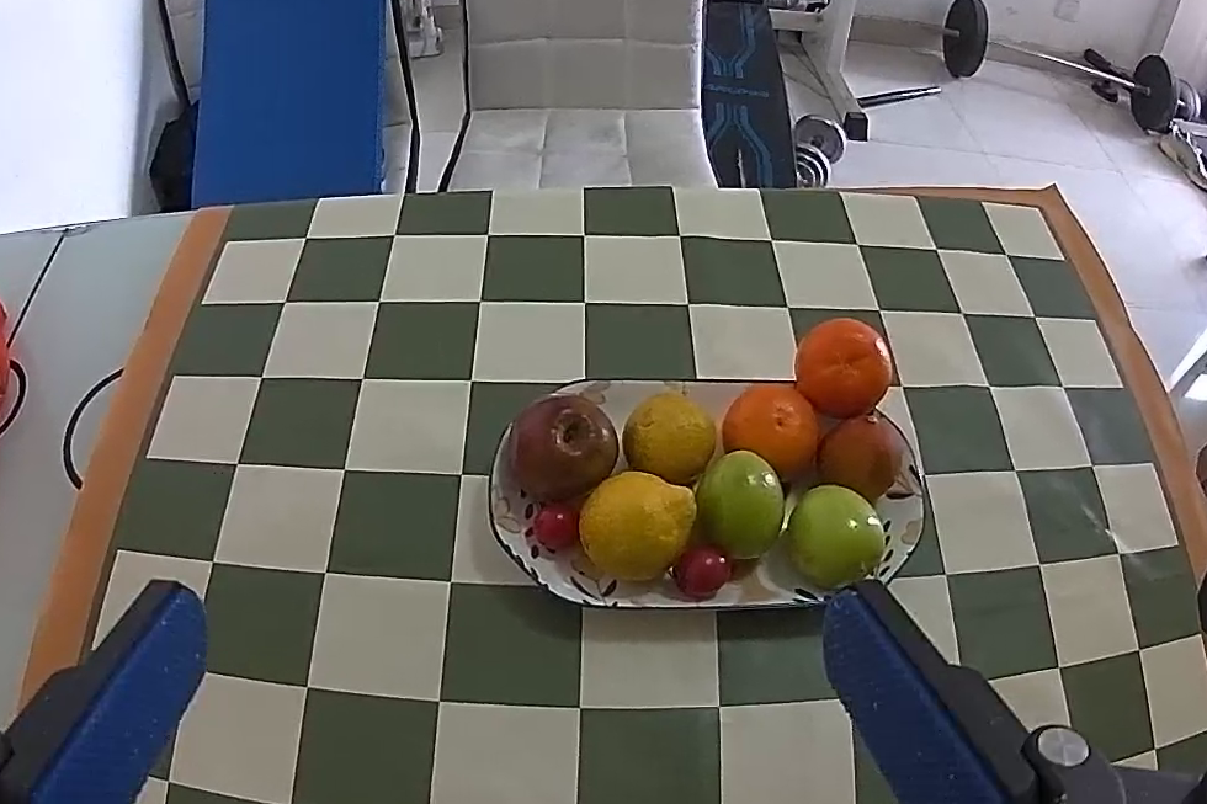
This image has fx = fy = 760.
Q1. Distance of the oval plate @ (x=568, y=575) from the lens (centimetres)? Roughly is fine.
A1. Roughly 42 cm

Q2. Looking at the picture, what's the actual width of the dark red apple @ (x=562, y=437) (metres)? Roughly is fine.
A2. Roughly 0.06 m

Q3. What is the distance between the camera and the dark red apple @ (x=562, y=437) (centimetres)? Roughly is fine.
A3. Roughly 42 cm

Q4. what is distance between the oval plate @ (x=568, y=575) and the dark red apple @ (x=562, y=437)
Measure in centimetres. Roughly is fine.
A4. Roughly 8 cm

